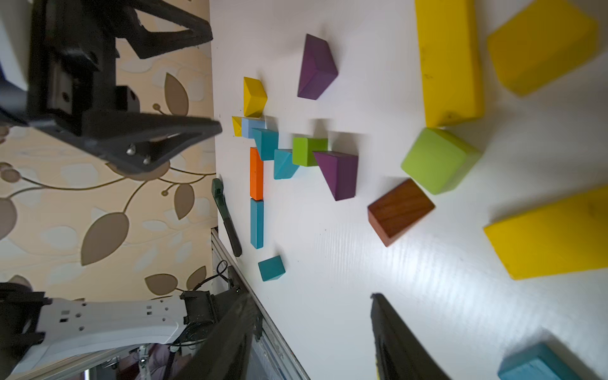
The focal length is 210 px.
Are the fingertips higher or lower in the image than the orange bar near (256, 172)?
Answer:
lower
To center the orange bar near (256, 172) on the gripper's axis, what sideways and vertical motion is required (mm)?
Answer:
left 93 mm / down 56 mm
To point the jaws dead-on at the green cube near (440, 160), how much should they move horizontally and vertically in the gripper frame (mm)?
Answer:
right 77 mm / up 44 mm
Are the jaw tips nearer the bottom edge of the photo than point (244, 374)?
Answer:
no
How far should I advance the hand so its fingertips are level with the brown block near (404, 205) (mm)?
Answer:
78 mm
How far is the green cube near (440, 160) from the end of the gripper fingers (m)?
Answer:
0.106 m
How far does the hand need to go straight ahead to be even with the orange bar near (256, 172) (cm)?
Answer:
27.7 cm
